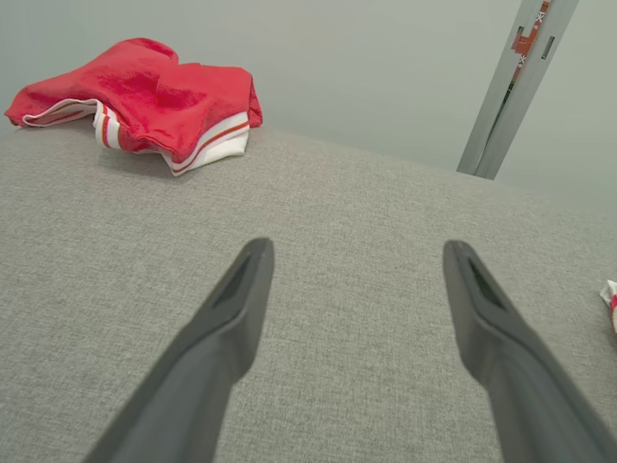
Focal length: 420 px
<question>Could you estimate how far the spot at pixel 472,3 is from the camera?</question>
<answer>615 mm</answer>
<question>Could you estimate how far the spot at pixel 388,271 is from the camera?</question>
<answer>282 mm</answer>
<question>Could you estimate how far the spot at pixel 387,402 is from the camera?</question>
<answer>207 mm</answer>
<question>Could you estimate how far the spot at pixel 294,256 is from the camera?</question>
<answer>282 mm</answer>
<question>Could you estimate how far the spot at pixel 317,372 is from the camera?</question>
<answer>215 mm</answer>
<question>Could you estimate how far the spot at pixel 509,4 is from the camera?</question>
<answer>607 mm</answer>
